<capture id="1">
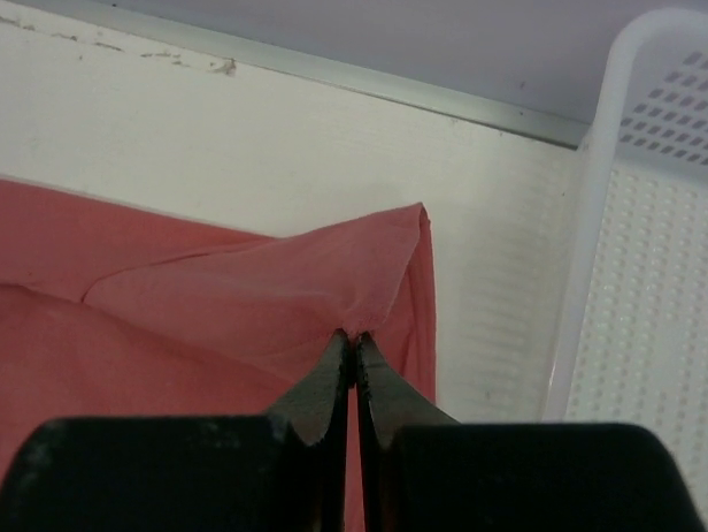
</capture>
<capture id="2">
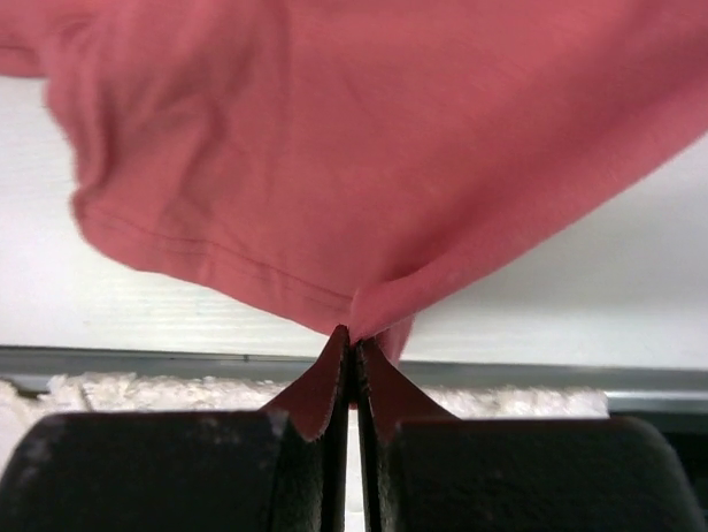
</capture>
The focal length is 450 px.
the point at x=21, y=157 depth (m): 0.172
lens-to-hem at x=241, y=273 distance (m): 0.180
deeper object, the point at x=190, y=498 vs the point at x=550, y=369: point at x=550, y=369
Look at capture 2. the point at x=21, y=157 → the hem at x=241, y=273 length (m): 0.094
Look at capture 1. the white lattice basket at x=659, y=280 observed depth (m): 0.329
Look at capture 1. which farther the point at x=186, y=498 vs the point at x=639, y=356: point at x=639, y=356
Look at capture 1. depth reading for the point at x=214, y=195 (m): 0.319
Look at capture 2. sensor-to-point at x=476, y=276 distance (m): 0.152
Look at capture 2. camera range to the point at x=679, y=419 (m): 0.183
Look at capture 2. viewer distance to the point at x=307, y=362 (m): 0.202
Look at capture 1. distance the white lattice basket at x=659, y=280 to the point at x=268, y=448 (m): 0.377
